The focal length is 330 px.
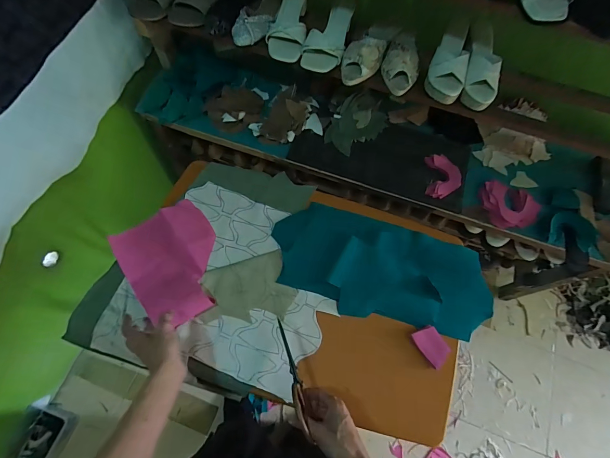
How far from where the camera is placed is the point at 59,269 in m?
1.046

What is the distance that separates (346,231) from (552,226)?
63.1cm

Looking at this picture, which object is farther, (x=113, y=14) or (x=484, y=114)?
(x=484, y=114)

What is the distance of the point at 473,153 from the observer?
3.484 feet

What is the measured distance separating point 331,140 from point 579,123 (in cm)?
78.1

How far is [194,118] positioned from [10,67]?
0.444m

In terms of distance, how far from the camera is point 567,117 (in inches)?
40.68

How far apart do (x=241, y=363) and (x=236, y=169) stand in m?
0.468

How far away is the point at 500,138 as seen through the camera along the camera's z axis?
1.084m

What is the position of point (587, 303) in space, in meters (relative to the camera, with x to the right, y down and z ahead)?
(1.252, 0.329, 1.450)

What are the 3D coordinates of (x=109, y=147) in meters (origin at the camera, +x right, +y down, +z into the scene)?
(-0.632, -0.262, 1.053)

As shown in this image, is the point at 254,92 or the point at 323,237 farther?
the point at 254,92

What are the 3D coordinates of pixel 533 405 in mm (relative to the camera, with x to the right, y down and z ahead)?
(915, 709, 1309)

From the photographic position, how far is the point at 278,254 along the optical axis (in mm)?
763

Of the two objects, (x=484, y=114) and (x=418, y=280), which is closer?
(x=418, y=280)

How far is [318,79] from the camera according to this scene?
3.609ft

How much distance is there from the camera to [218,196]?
0.819 meters

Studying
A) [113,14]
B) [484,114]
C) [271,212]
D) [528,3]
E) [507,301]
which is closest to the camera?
[528,3]

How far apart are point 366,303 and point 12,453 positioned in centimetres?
136.1

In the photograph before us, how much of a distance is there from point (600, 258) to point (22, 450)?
1.946 m

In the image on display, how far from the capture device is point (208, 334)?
0.674 m

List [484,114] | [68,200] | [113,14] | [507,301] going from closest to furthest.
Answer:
1. [113,14]
2. [68,200]
3. [484,114]
4. [507,301]

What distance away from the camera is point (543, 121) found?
1.076 meters
